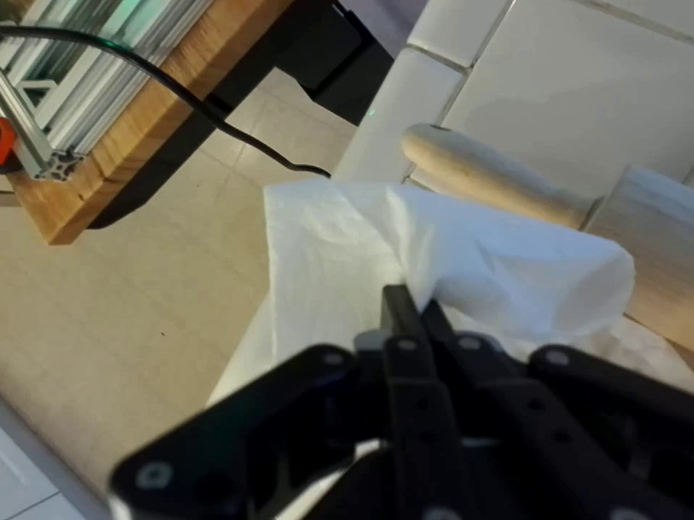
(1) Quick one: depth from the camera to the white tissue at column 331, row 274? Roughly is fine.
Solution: 0.18 m
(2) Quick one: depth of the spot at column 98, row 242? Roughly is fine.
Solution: 1.53 m
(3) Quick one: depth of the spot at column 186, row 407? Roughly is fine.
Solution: 1.47 m
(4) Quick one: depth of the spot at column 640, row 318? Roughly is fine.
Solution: 0.22 m
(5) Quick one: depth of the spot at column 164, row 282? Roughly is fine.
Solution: 1.46 m
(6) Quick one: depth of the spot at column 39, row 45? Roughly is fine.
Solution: 0.45 m
